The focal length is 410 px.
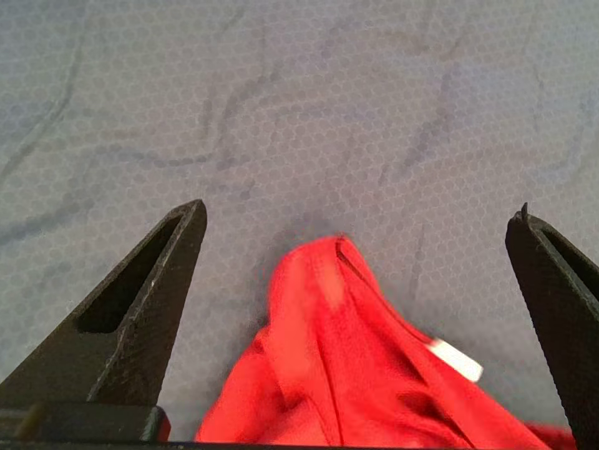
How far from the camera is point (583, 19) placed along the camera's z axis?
0.299 meters

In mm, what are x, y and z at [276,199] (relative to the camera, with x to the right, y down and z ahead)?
(-14, -16, 258)

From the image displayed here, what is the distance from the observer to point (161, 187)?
0.249 m

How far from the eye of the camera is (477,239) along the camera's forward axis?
0.899 feet

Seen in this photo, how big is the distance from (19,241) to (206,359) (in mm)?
124

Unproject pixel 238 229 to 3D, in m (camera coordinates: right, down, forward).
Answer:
(-0.037, 0.003, 0.252)

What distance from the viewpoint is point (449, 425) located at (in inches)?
9.36

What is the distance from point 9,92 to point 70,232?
8.8cm

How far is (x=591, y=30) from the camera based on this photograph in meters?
0.299

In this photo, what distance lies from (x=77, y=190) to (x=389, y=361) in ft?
0.688

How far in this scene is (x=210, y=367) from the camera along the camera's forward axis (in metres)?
0.239

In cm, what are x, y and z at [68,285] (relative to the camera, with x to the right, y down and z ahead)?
(-13.0, 3.4, 23.5)

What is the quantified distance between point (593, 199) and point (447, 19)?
0.173 m

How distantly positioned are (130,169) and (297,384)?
16.0 centimetres

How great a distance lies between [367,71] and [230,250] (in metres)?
0.151

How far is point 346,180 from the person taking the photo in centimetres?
26.5

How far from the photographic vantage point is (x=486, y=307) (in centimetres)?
27.4

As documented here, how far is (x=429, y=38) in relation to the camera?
0.283 metres
